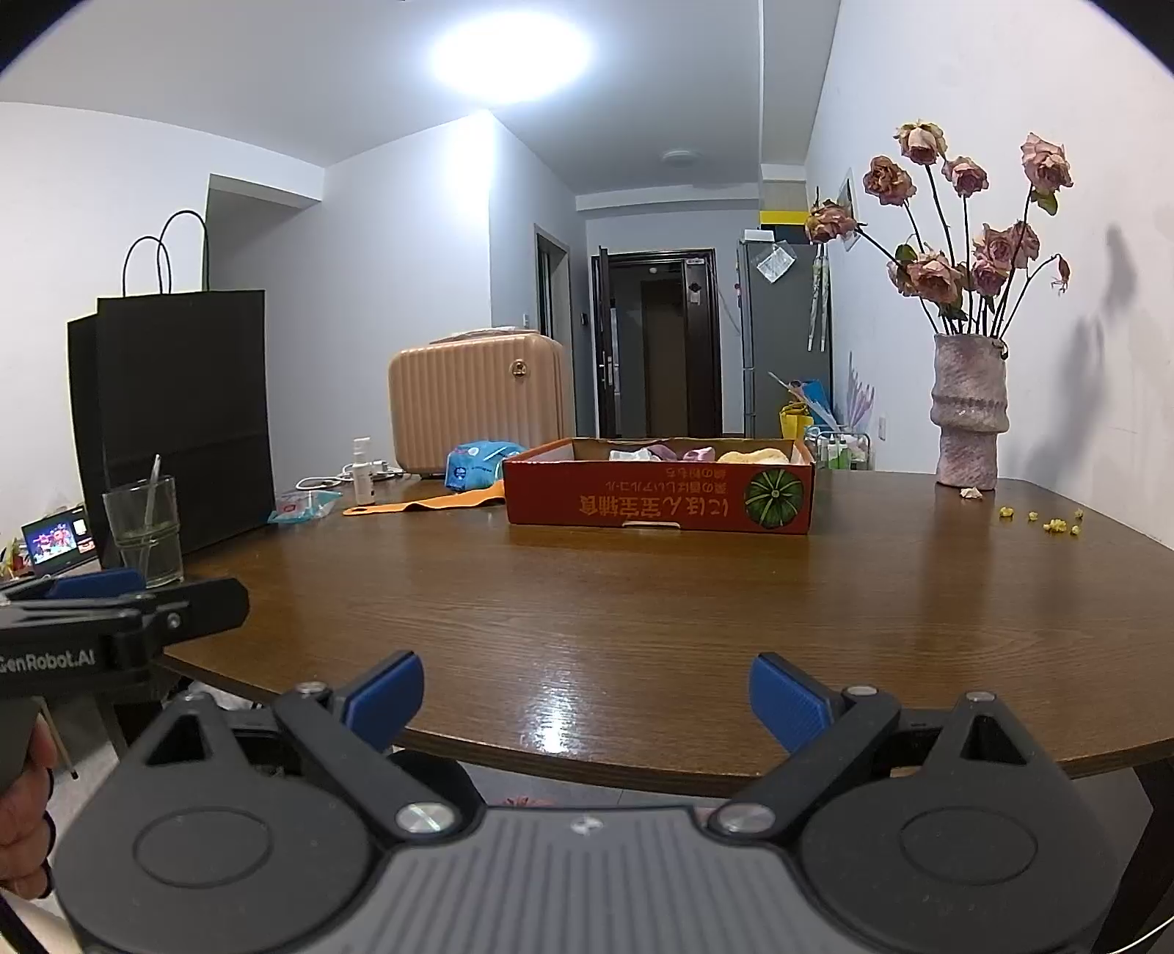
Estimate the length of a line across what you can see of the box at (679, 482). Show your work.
Actual size ≈ 31.9 cm
Edges: (504, 476), (813, 487)
Size in pixels = √((813 - 504)² + (487 - 476)²) = 309 px
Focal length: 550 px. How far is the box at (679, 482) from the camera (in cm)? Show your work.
Distance = focal length × actual size / size in pixels = 550 × 31.9 / 309 = 56.8 cm
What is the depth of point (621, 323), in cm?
485.5
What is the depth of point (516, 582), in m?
0.422
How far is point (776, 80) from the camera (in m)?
1.991
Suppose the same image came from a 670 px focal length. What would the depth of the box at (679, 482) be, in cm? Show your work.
Distance = focal length × actual size / size in pixels = 670 × 31.9 / 309 = 69.2 cm
